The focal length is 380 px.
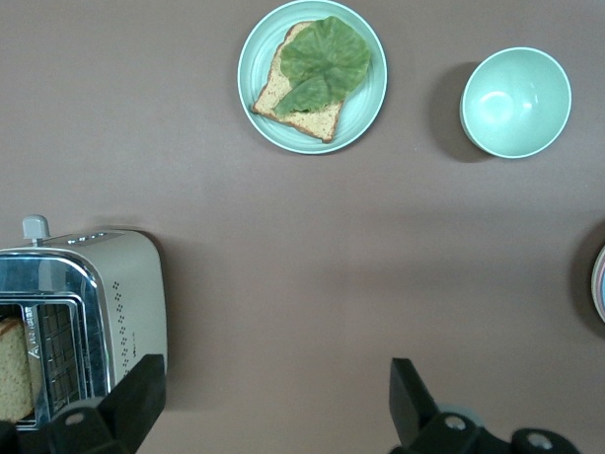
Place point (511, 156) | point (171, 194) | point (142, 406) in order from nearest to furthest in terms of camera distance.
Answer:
point (142, 406)
point (511, 156)
point (171, 194)

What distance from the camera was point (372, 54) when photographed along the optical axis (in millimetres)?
509

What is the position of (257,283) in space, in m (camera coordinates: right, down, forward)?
(-0.067, 0.084, 0.567)

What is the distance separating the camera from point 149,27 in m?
0.528

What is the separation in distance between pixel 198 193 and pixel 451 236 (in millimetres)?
370

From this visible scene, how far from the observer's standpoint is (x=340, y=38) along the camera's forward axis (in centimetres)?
49.7

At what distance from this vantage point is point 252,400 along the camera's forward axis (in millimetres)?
589

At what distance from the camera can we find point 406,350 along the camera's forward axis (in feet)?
1.880

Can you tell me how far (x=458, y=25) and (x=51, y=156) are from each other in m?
0.600

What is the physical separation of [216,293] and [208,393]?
16.2 cm

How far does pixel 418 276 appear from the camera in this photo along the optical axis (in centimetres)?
56.0

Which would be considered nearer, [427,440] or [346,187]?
[427,440]

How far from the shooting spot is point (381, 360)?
1.889 ft

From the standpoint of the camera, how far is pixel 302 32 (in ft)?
1.643

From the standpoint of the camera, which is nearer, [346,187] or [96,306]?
[96,306]

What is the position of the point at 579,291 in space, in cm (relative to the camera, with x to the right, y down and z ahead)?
(40.8, 9.5, 55.6)

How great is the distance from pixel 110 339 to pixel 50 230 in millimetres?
258

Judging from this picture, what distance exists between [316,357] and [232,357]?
5.06 inches

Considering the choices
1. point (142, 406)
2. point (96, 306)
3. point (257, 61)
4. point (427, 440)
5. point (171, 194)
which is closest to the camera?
point (427, 440)

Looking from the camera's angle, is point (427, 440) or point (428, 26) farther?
point (428, 26)

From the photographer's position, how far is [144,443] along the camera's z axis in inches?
23.78

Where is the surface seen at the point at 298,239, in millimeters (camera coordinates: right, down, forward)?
(-6, 18, 558)

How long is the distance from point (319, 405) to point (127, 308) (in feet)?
1.070
